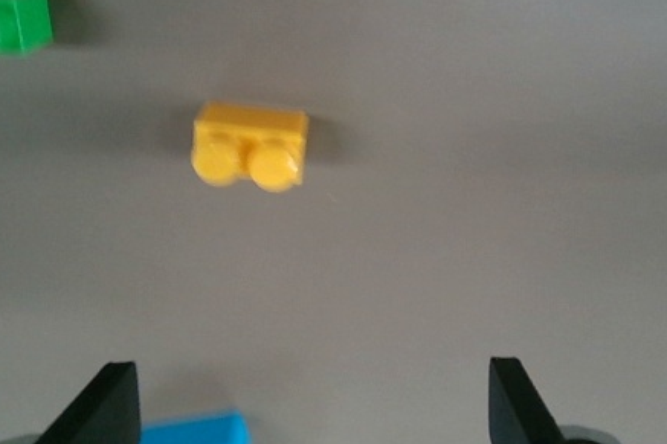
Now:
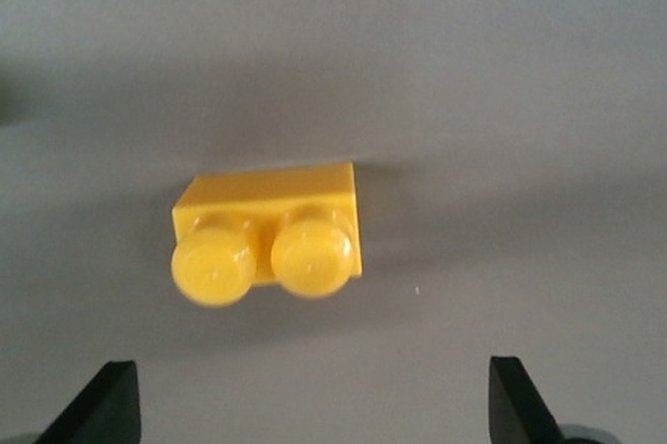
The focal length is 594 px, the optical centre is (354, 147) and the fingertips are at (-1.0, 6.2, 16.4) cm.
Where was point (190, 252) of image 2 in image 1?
[202, 152]
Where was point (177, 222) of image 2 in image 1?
[196, 129]
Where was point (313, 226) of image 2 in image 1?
[275, 151]
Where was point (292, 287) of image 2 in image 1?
[260, 184]
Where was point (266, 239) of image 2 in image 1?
[247, 152]
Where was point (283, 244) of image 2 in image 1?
[256, 158]
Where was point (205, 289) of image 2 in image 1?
[211, 175]
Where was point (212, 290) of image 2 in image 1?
[215, 177]
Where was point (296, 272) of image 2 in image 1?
[263, 175]
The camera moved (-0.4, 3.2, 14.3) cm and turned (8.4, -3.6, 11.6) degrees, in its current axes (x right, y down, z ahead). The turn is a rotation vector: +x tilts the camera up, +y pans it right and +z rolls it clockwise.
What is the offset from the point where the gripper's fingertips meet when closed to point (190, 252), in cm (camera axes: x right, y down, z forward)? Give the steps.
Match in image 1: (202, 152)
Lens distortion: small
Without the rotation = (202, 152) rotated by (-8.4, 3.6, -11.6) degrees = (252, 266)
Shift in x = 252 − 190 = 62 px
Pixels from centre = 252 − 354 = -102 px
Depth = (focal length × move right − pixels from centre × move ahead) ÷ shift = (594 × (-0.4) − (-102) × 14.3) ÷ 62 = (-237.6 − (-1458.6)) ÷ 62 = 1221 ÷ 62 = 19.7 cm
Right of the camera = (x − centre x) × depth ÷ focal length = (190 − 354) × 19.7 ÷ 594 = -5.4 cm
Down from the camera = (y − centre y) × depth ÷ focal length = (252 − 147) × 19.7 ÷ 594 = 3.5 cm
From the fingertips = (right, down, depth) − fingertips = (-5.4, 3.5, 19.7) − (-1.0, 6.2, 16.4) = (-4.4, -2.7, 3.3) cm
If I closed now, would that point be between the fingertips? no
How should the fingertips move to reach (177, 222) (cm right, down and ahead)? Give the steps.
Match in image 1: (196, 129)
Lens distortion: small
Without the rotation = (196, 129) rotated by (-8.4, 3.6, -11.6) degrees = (242, 244)
Shift in x = 242 − 177 = 65 px
Pixels from centre = 242 − 354 = -112 px
Depth = (focal length × move right − pixels from centre × move ahead) ÷ shift = (594 × (-0.4) − (-112) × 14.3) ÷ 65 = (-237.6 − (-1601.6)) ÷ 65 = 1364 ÷ 65 = 21.0 cm
Right of the camera = (x − centre x) × depth ÷ focal length = (177 − 354) × 21.0 ÷ 594 = -6.3 cm
Down from the camera = (y − centre y) × depth ÷ focal length = (222 − 147) × 21.0 ÷ 594 = 2.7 cm
From the fingertips = (right, down, depth) − fingertips = (-6.3, 2.7, 21.0) − (-1.0, 6.2, 16.4) = (-5.3, -3.5, 4.6) cm
If I closed now, would that point be between the fingertips? no
